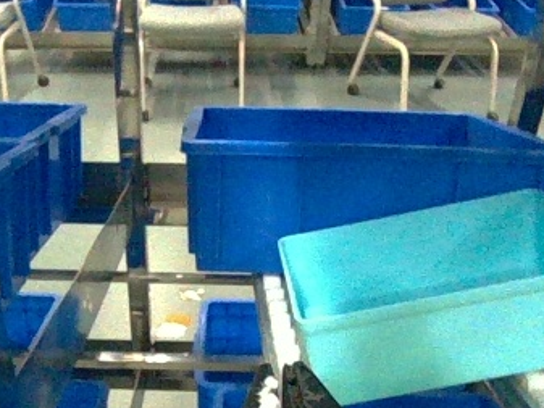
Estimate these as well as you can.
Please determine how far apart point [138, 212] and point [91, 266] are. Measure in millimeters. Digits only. 379
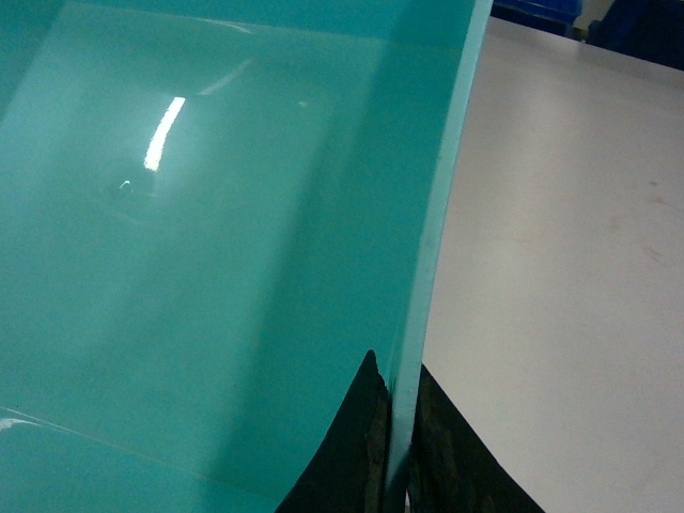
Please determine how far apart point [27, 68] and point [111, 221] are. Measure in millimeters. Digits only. 110
